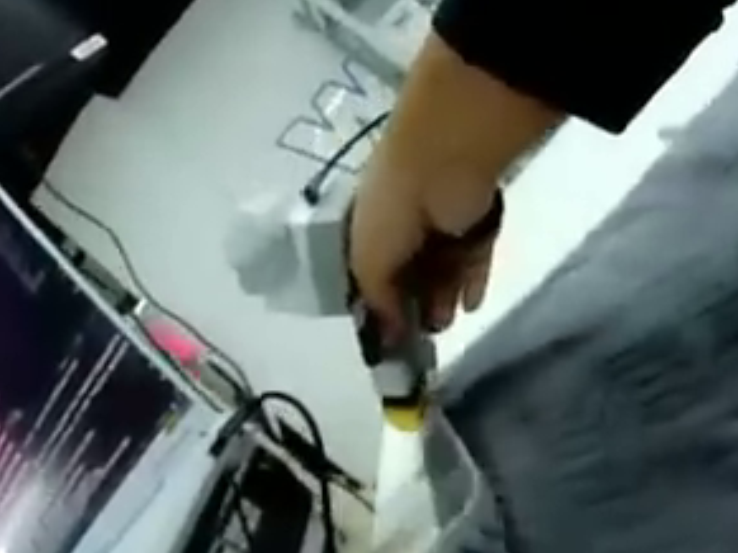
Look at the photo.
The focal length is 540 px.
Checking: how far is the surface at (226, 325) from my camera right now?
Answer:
106.1 inches
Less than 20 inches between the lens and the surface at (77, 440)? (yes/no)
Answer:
Yes
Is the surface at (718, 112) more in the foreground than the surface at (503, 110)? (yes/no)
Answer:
No
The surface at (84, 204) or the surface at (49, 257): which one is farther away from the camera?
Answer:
The surface at (84, 204)
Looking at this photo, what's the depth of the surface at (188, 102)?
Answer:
109.0 inches
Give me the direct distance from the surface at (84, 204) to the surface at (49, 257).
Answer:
111.0 inches
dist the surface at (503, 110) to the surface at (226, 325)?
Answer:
103.3 inches
